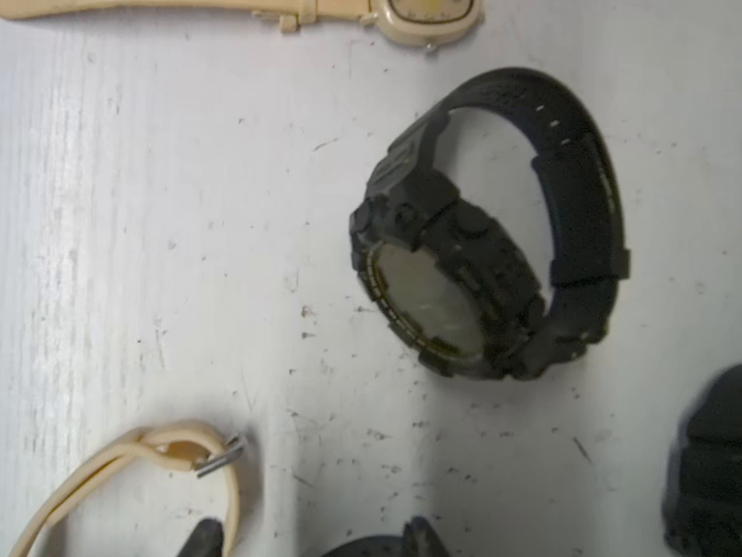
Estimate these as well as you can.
1. How wide does the hand have to open to take the black watch located at x=444, y=273 in m? Tell me briefly.
Maybe 0.078 m.
2. I want to know how far the black watch located at x=444, y=273 is from the camera. Measure in m. Tell me briefly.
0.110 m, roughly.
